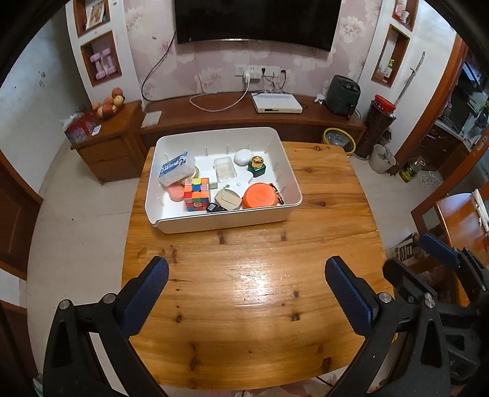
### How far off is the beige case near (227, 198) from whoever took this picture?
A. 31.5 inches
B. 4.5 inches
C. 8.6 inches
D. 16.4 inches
D

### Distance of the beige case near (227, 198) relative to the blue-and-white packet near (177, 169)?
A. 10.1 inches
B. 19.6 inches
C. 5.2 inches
C

